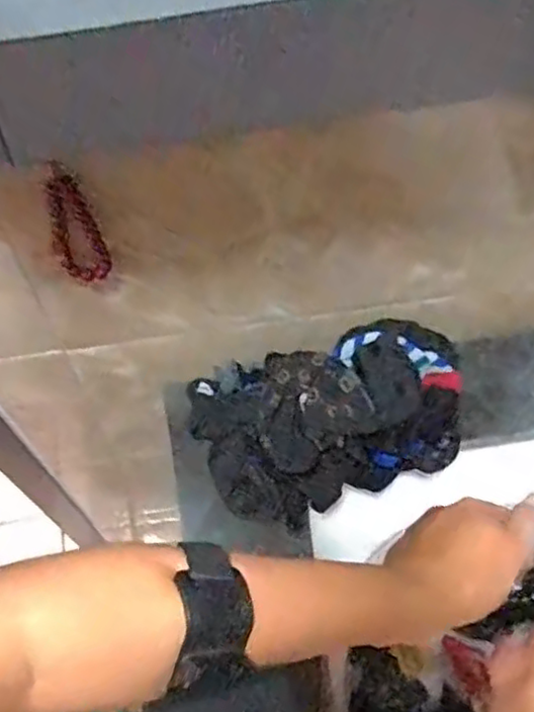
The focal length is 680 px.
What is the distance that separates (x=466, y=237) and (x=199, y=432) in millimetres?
264

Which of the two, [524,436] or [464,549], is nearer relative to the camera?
[464,549]

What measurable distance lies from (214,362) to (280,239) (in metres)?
0.16

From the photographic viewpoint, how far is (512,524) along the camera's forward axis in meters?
0.41

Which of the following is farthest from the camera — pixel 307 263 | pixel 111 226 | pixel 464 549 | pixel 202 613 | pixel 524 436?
pixel 524 436

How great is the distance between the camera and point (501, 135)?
0.52m

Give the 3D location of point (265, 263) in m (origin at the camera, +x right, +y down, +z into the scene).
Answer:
(-0.003, -0.067, 0.554)

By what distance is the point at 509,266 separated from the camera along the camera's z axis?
2.028 feet

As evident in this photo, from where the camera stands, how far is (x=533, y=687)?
349mm

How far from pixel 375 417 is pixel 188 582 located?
280 millimetres

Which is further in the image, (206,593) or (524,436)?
(524,436)

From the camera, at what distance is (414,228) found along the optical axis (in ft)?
1.82

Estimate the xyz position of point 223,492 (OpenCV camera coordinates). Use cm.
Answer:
(-3.9, 12.2, 59.5)

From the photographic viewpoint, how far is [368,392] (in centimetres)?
55.8

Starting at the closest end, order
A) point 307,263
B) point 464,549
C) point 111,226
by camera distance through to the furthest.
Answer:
1. point 464,549
2. point 111,226
3. point 307,263

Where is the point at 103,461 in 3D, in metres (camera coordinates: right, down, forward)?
(-0.204, 0.133, 0.829)

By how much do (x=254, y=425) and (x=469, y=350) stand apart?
0.758 feet

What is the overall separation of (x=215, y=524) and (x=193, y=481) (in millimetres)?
44

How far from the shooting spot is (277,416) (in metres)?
0.57

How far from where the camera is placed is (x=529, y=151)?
1.729 ft

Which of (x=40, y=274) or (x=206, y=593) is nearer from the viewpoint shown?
(x=206, y=593)

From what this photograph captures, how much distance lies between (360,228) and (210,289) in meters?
0.12

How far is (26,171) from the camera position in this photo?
0.43 m
